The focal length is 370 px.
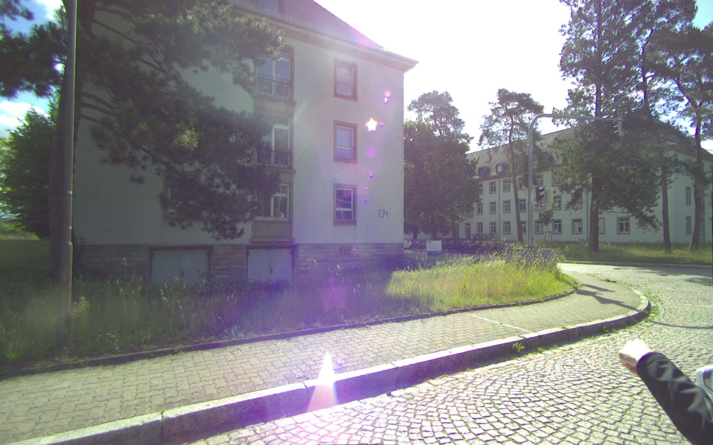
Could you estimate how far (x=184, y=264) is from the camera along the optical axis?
16971mm

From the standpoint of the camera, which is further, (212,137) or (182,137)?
(212,137)

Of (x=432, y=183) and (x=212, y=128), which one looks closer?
(x=212, y=128)

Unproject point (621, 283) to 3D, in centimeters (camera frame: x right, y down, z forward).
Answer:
(856, 182, 1191)

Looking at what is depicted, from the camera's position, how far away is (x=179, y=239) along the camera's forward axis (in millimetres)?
16531

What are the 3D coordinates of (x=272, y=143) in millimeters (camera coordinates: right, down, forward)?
(-4507, -4079, 18944)

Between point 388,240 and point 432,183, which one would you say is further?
point 432,183

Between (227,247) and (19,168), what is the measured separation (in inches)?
1609

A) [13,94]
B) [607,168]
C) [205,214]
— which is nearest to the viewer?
[13,94]

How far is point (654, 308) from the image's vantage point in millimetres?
8120

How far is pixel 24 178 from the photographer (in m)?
38.4

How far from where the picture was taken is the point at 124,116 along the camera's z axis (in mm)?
6827

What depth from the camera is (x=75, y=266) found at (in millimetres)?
14326

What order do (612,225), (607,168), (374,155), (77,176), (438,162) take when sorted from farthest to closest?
(612,225), (438,162), (607,168), (374,155), (77,176)

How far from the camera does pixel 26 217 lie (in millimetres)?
38459

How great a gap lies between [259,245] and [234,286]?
10.3m

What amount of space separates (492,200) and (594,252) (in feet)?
140

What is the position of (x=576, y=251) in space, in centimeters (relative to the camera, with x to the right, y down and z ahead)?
(1526, 175, 2572)

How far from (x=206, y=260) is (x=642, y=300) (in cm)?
1651

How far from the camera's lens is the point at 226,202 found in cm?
1026

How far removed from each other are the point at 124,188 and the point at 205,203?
7743mm

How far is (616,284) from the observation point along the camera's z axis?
11.4m

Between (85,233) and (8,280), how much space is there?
24.5 feet
